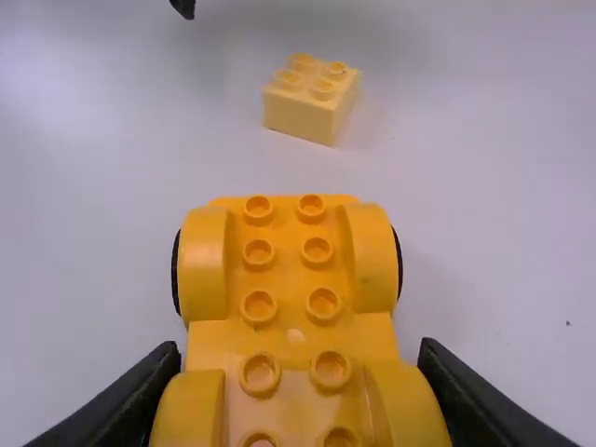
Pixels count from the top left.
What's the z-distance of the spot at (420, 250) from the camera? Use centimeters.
13.3 centimetres

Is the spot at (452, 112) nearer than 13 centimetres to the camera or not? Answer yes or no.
no

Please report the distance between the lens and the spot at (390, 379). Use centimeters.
7.8 centimetres

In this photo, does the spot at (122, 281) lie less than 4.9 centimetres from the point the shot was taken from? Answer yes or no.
no

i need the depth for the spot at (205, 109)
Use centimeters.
17.9 centimetres

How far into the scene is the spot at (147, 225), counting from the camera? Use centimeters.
13.5 centimetres

